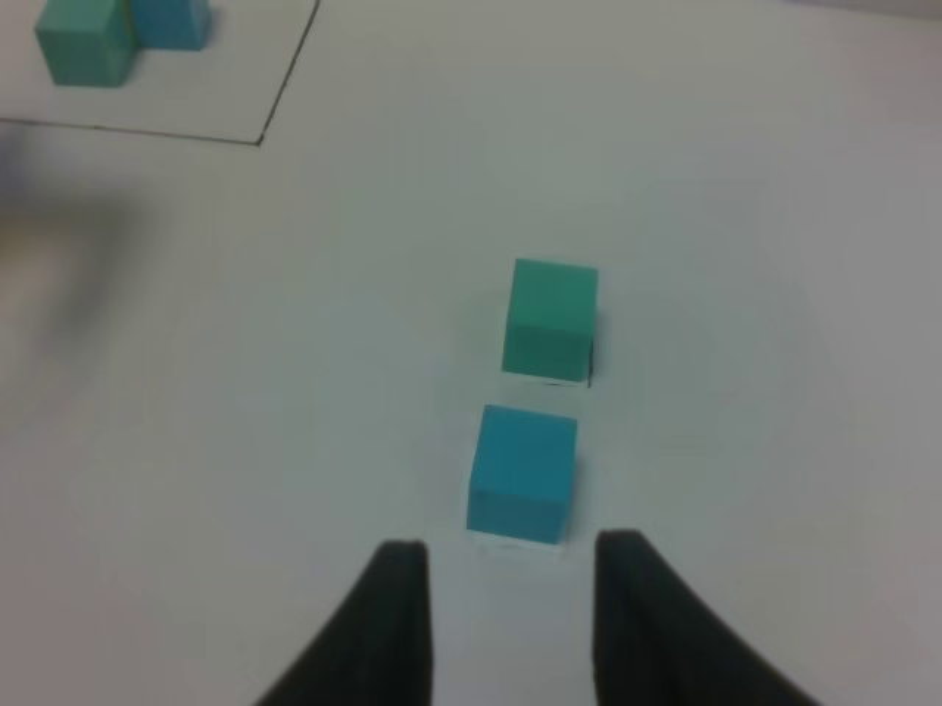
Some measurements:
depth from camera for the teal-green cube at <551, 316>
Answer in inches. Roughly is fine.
About 16 inches.
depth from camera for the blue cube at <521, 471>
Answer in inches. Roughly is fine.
About 14 inches.
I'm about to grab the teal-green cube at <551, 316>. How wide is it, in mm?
Approximately 40 millimetres.
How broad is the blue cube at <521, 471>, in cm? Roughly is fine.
I'd put it at 4 centimetres.
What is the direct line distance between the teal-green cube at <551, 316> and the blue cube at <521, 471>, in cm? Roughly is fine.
~8 centimetres
